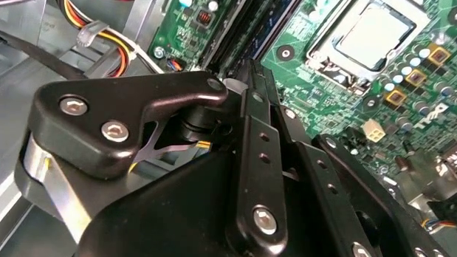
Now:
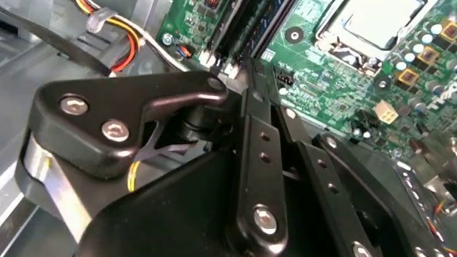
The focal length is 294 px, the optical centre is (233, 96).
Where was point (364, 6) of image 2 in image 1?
[354, 28]
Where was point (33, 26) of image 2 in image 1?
[21, 42]
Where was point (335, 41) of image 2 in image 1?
[325, 61]
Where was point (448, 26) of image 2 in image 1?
[436, 51]
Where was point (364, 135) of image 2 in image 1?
[351, 152]
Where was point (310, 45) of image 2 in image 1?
[301, 63]
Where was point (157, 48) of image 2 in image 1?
[148, 61]
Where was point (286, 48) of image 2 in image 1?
[277, 65]
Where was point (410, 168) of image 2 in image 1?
[396, 184]
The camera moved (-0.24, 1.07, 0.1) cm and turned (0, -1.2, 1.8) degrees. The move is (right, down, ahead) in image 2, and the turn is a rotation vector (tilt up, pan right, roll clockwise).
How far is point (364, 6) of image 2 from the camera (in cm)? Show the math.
In image 1: (354, 28)
Lens distortion: small
Without the rotation = (354, 28) rotated by (0, 1.2, -1.8) degrees = (359, 24)
Disparity in y = 24 - 6 = 18 px
Pixels from centre = 24 - 96 = -72 px
Depth = (focal length × move down - pixels from centre × move ahead) / disparity = (294 × 1.07 - (-72) × 0.1) / 18 = (314.58 - (-7.2)) / 18 = 321.78 / 18 = 17.9 cm
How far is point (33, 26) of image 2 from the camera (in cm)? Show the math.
In image 1: (21, 42)
Lens distortion: small
Without the rotation = (21, 42) rotated by (0, 1.2, -1.8) degrees = (29, 49)
Disparity in y = 49 - 26 = 23 px
Pixels from centre = 49 - 96 = -47 px
Depth = (focal length × move down - pixels from centre × move ahead) / disparity = (294 × 1.07 - (-47) × 0.1) / 23 = (314.58 - (-4.7)) / 23 = 319.28 / 23 = 13.9 cm
